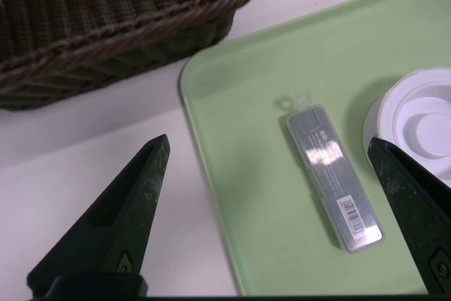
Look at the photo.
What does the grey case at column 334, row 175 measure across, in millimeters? Maybe 34 mm.
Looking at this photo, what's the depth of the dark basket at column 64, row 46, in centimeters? The dark basket at column 64, row 46 sits about 16.9 cm away.
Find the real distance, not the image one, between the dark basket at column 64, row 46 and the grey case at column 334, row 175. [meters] Looks like 0.214 m.
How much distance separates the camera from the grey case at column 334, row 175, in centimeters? Roughly 22.4 cm from the viewpoint.
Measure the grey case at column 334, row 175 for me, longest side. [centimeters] Somewhere around 12.4 cm.
